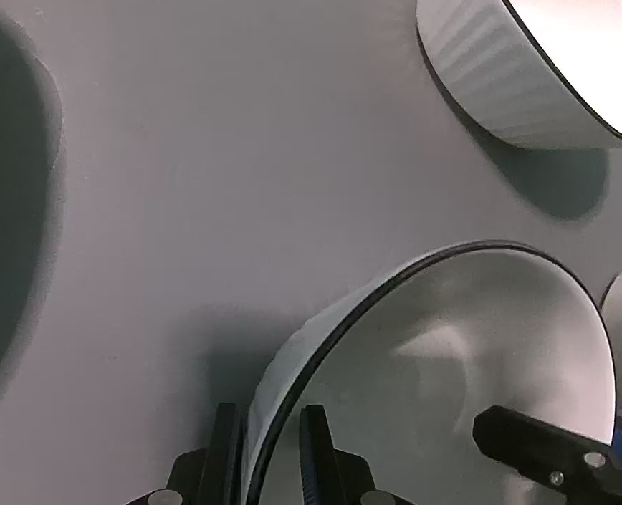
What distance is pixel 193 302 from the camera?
133 millimetres

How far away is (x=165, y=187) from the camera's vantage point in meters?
0.134

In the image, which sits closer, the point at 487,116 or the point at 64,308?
the point at 64,308

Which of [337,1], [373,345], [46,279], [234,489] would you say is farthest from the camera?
[337,1]

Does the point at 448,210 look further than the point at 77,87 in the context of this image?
Yes

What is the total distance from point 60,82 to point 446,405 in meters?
0.174

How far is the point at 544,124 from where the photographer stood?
0.484 feet

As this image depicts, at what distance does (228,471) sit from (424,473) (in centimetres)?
9.3

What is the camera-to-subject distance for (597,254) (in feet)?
0.686

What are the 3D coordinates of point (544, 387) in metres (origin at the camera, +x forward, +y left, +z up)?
(0.129, -0.080, -0.043)

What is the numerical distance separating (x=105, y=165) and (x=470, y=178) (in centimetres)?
14.1

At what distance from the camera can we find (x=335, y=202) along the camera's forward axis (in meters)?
0.154

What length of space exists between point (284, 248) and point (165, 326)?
46 millimetres

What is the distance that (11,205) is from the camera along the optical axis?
0.115 meters

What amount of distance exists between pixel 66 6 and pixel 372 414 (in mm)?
183

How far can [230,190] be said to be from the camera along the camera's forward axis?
0.141m

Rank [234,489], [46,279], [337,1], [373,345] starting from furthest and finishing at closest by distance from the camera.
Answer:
1. [337,1]
2. [373,345]
3. [46,279]
4. [234,489]

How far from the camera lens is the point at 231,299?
13.8 cm

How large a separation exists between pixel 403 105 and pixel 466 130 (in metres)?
0.033

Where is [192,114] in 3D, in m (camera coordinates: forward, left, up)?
(0.139, 0.038, 0.047)

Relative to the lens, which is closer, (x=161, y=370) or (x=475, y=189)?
(x=161, y=370)

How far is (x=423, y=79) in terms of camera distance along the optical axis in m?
0.174

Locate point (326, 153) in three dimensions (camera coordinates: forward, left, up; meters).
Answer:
(0.154, -0.006, 0.035)
